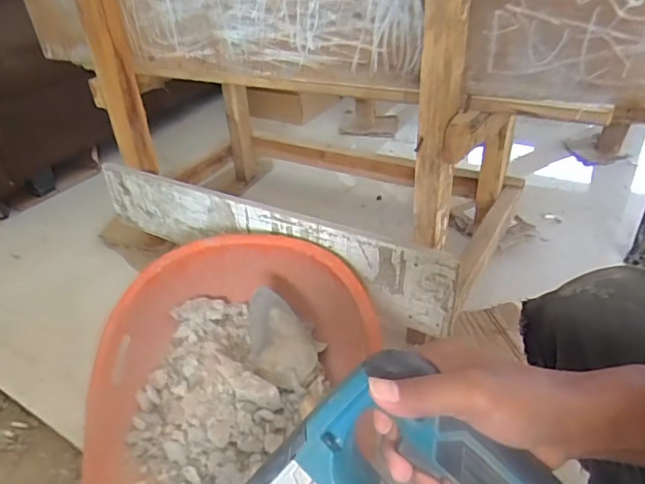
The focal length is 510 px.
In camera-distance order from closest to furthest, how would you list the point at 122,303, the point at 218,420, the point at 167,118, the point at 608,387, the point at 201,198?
the point at 608,387
the point at 218,420
the point at 122,303
the point at 201,198
the point at 167,118

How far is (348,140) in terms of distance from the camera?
1.63 m

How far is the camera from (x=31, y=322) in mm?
994

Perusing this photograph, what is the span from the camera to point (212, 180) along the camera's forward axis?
1398 mm

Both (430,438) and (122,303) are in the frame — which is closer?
(430,438)

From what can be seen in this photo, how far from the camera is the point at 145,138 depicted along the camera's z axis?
3.469ft

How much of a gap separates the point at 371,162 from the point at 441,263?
0.52m

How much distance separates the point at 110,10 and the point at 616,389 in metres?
0.96

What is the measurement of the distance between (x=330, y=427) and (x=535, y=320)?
9.55 inches

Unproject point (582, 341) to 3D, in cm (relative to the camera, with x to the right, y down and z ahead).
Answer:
(20.6, 7.9, 42.6)

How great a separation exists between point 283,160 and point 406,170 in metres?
0.34

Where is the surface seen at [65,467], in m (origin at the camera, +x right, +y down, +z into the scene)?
(-0.399, 0.349, 0.774)

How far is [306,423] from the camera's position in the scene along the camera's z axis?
0.33 m

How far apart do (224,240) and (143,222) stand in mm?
339

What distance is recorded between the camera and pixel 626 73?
1.962 feet

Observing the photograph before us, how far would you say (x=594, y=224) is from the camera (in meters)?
1.18

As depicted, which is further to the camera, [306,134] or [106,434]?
[306,134]

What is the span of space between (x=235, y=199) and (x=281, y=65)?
9.84 inches

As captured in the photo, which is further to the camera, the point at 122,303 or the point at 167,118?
the point at 167,118

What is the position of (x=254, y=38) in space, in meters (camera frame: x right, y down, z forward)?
(-0.107, -0.319, 0.798)

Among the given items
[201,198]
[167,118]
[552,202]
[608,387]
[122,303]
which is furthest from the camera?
[167,118]

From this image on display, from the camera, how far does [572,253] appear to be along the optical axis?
1.16 meters

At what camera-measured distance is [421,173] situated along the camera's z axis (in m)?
0.72
